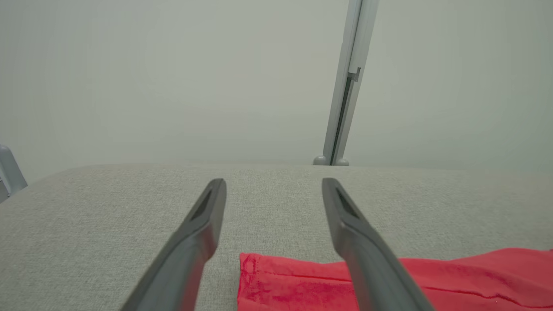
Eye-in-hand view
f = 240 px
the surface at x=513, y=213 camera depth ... 32.0 cm.
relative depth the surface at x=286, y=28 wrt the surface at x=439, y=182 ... 21.0 cm.
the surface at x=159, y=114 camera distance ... 68.7 cm.
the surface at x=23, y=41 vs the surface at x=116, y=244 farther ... The surface at x=23, y=41.
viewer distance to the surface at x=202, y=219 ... 8.0 cm.
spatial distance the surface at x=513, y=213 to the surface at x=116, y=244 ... 50.4 cm.
